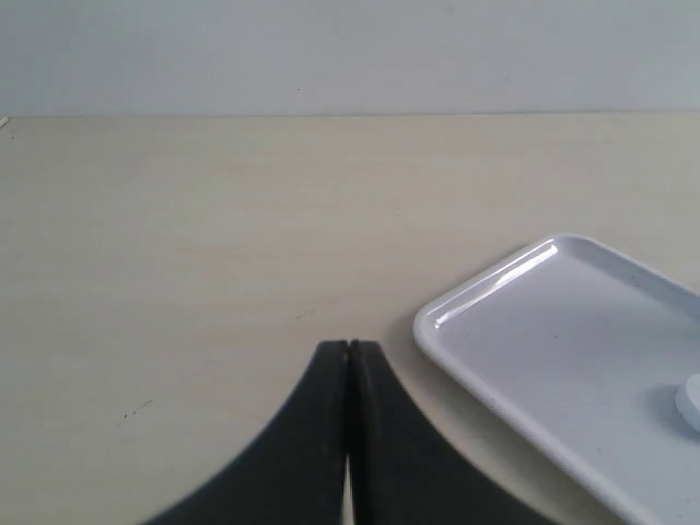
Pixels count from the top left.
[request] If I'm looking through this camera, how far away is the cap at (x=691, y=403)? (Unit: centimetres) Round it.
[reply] Approximately 30cm
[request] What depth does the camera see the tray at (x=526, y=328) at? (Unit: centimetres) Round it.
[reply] Approximately 37cm
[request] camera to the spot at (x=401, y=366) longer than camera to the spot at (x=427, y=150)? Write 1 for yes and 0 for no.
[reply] 0
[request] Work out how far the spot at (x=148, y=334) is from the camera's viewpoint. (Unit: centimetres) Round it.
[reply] Approximately 37cm
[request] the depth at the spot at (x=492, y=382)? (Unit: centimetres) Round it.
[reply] Approximately 33cm
